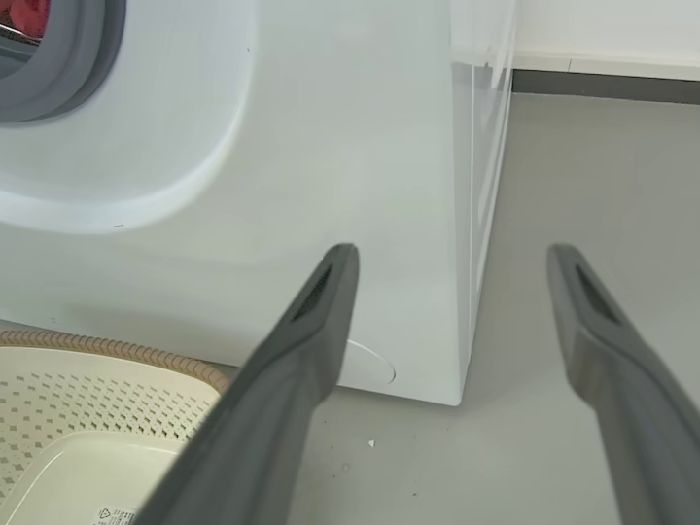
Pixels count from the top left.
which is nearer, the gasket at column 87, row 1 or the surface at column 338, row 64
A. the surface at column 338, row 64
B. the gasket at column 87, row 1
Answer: A
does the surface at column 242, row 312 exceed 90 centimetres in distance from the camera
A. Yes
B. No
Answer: B
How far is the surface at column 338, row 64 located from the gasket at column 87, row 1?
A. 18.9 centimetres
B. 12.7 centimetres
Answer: B
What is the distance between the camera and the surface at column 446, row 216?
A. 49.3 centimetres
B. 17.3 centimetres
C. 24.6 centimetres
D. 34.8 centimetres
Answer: C
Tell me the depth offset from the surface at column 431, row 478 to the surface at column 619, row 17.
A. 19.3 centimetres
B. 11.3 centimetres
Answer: A
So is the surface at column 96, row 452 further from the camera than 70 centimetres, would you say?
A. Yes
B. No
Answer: B
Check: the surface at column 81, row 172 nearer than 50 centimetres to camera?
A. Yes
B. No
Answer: A
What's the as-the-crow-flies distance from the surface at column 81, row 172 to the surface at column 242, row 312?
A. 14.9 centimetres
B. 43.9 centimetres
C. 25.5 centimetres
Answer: A
